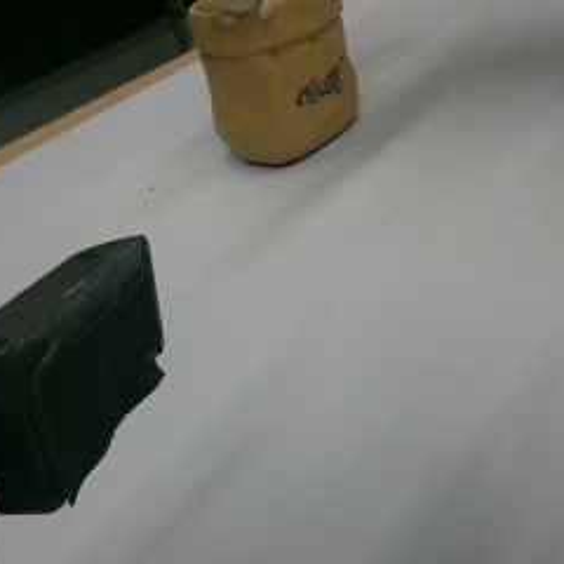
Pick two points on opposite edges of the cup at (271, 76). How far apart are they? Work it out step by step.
True size ≈ 7.5 cm
Edge pixels: (210, 88), (349, 62)
Size in the image = √((349 - 210)² + (88 - 62)²) = 141 px
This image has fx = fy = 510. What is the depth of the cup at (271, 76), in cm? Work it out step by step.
Distance from the camera = focal length · true size / size in the image = 510 · 7.5 / 141 = 27.1 cm
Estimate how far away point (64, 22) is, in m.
1.518
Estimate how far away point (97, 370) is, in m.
0.076
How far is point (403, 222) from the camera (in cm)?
22.6
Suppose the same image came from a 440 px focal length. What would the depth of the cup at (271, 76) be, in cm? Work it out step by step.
Distance from the camera = focal length · true size / size in the image = 440 · 7.5 / 141 = 23.4 cm
